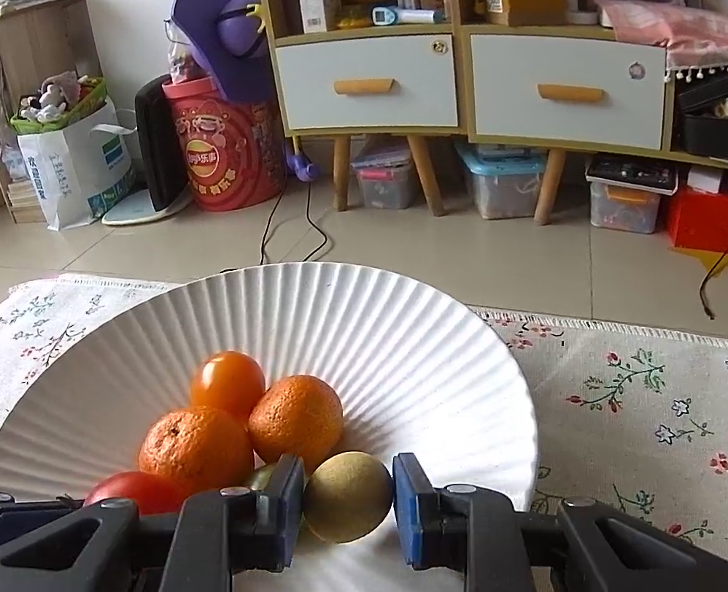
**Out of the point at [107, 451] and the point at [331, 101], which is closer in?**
point at [107, 451]

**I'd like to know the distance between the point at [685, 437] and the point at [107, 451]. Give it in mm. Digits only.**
247

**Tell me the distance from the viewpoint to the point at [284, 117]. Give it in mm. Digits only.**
1099

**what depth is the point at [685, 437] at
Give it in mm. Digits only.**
198

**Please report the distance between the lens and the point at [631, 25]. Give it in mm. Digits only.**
797

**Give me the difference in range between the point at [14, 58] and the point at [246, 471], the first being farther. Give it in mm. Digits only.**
1091

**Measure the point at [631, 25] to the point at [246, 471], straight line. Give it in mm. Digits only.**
975

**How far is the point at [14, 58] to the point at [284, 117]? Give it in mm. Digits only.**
953

